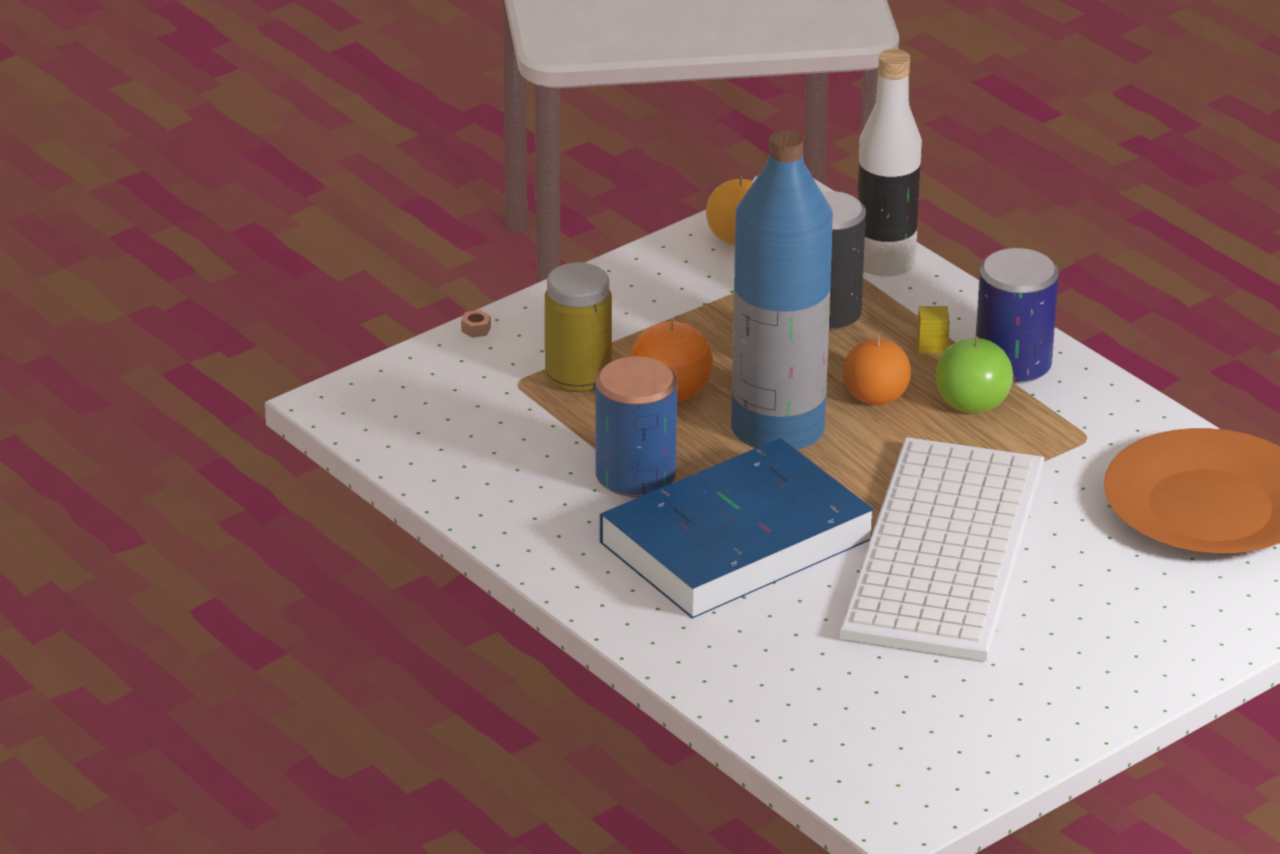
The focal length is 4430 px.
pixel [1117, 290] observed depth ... 5.49 metres
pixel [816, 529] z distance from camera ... 3.94 metres
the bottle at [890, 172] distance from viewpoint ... 4.27 metres
